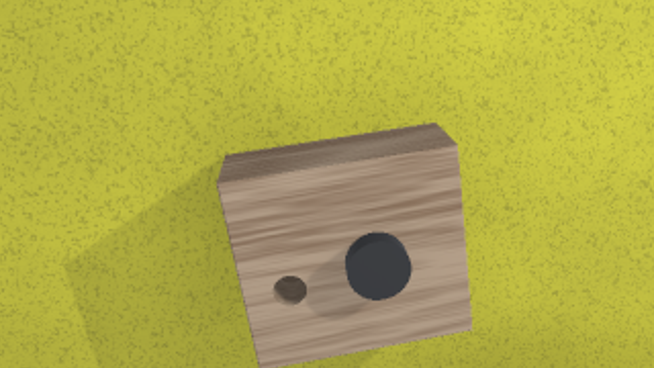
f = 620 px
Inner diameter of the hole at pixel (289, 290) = 1.0 cm
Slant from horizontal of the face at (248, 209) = 0°
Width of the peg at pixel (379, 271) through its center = 1.9 cm
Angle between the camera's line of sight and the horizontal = 71°
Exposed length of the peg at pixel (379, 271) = 0.7 cm
